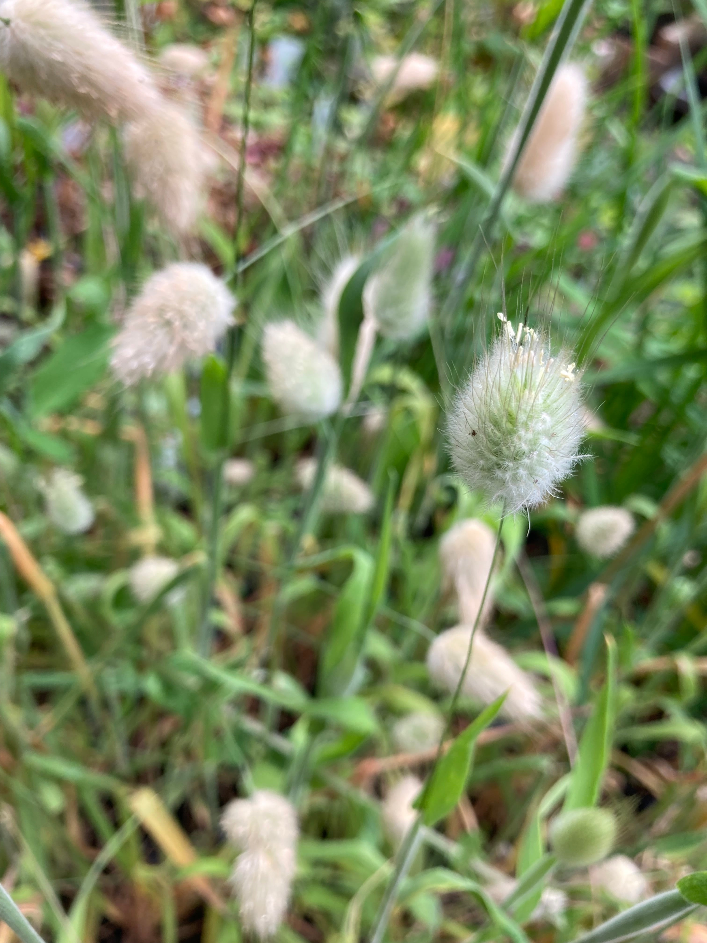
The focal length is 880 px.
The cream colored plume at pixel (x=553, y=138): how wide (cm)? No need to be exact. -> 2
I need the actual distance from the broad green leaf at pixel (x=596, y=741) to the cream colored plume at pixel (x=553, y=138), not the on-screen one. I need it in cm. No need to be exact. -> 15
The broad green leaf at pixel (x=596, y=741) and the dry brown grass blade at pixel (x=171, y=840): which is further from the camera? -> dry brown grass blade
